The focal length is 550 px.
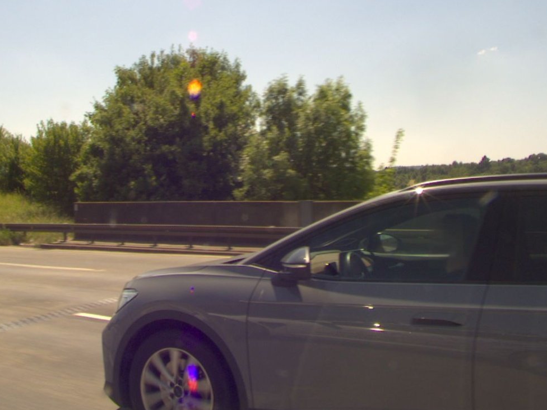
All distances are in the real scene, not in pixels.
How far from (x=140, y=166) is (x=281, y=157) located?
571 cm

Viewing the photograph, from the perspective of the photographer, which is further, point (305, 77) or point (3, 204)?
point (3, 204)

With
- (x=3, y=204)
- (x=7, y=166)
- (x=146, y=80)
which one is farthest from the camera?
(x=7, y=166)

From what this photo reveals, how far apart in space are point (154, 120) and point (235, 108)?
4.03 meters

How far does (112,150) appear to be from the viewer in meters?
22.5

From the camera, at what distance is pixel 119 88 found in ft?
82.7

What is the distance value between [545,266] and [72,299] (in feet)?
22.3

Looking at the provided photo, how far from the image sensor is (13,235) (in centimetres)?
1916

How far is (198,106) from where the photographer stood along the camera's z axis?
22057mm

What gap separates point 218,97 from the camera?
24281 mm

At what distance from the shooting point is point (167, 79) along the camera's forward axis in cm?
2112

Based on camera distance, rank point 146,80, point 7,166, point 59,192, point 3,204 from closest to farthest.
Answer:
point 146,80, point 59,192, point 3,204, point 7,166

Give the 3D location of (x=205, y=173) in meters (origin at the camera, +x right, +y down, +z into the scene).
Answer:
(-2.82, -1.25, 22.40)

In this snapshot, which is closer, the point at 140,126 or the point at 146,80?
the point at 140,126

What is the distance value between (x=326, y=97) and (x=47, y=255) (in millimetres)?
11356

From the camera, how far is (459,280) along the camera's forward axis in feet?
13.4

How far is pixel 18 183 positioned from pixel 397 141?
27.5 meters

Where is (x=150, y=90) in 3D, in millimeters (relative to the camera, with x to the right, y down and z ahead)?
(-5272, -4745, 23076)

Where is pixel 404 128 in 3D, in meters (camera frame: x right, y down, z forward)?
(4.90, -2.83, 22.02)

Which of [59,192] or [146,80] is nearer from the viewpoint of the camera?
[146,80]

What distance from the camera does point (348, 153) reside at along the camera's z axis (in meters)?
19.5

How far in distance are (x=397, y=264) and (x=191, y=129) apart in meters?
19.7

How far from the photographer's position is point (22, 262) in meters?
13.2
